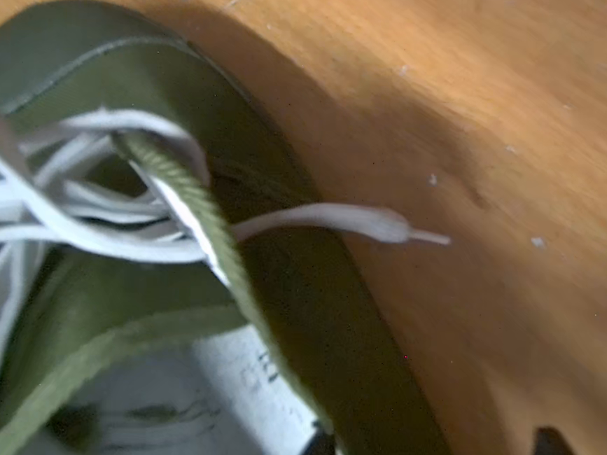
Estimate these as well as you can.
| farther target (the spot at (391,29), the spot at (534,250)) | The spot at (391,29). |
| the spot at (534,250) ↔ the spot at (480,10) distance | 97 mm. |
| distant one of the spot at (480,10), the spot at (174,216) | The spot at (480,10). |
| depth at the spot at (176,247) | 125 mm. |
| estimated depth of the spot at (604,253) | 156 mm. |
